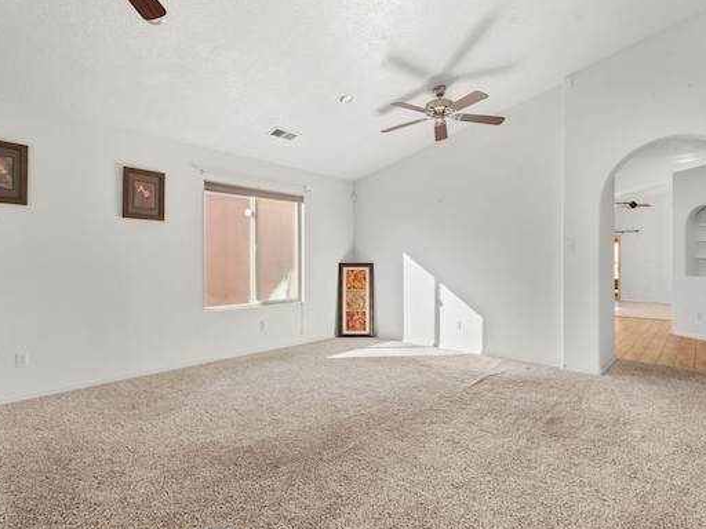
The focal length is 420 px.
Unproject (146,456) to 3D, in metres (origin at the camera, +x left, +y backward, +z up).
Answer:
(1.24, -2.46, -1.15)

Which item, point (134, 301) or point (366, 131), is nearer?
point (134, 301)

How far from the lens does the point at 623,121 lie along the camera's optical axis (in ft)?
14.1

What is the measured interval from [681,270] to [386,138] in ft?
17.5

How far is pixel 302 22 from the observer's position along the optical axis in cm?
308

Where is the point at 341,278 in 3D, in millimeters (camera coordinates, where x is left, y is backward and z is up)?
(193, -6552, -225)

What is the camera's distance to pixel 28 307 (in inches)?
137

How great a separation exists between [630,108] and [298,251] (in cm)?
416

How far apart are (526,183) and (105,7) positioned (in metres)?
4.39

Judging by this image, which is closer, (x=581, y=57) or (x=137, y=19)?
(x=137, y=19)

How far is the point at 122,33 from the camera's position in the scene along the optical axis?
9.32 ft

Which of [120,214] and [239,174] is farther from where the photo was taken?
[239,174]

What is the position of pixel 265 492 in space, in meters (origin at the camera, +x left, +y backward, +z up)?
(0.44, -2.09, -1.14)

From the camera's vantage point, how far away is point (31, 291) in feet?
11.5

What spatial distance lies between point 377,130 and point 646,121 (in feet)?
8.83

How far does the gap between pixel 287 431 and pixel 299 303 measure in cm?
315

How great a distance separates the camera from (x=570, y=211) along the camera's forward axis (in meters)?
4.66

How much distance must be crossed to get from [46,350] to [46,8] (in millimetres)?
2687

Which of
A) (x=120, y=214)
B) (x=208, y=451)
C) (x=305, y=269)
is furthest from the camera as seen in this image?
(x=305, y=269)

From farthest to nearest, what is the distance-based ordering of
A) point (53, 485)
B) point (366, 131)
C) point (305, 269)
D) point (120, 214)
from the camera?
point (305, 269) > point (366, 131) > point (120, 214) > point (53, 485)

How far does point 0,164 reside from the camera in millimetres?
3335

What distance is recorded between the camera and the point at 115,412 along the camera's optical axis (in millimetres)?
3187

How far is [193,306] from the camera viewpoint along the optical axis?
15.4ft
